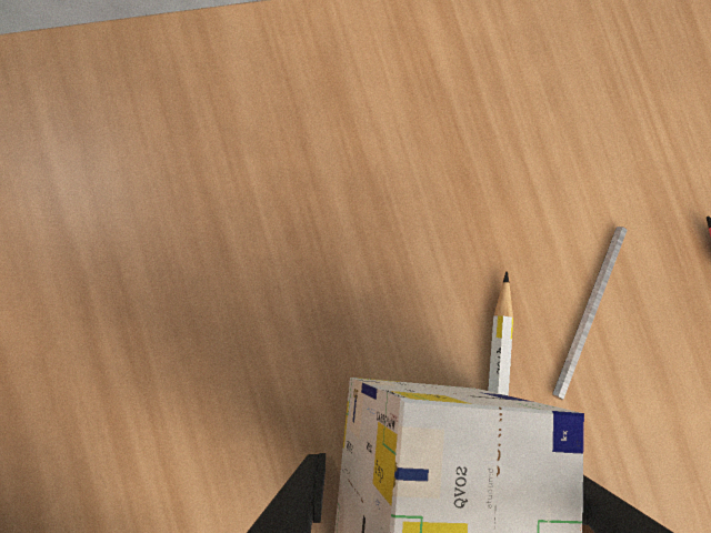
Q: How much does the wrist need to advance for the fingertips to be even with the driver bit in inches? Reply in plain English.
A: 1.3 inches along the approach axis.
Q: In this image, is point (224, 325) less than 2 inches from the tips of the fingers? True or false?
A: False.
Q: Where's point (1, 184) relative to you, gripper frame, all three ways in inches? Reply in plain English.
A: Shift 5.6 inches to the left, 3.6 inches up and 0.2 inches forward.
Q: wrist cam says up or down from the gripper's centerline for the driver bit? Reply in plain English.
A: Up.
